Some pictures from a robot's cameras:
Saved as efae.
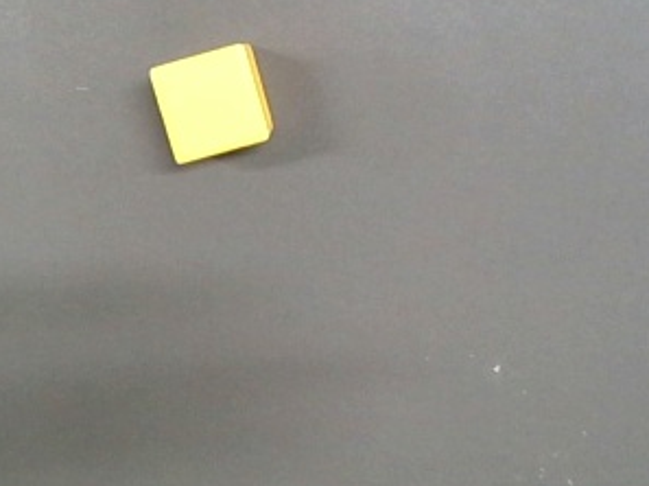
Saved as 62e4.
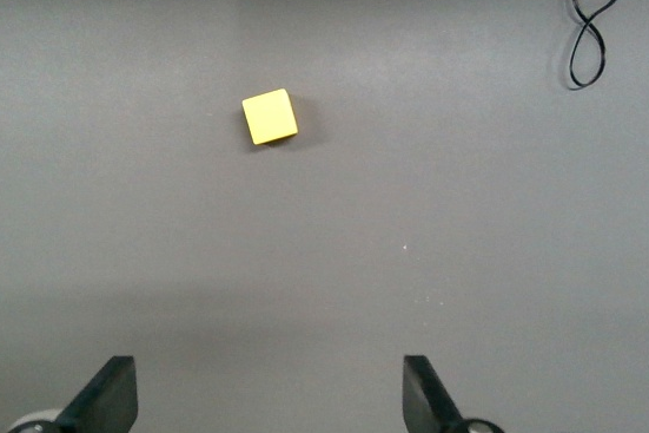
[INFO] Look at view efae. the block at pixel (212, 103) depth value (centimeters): 43
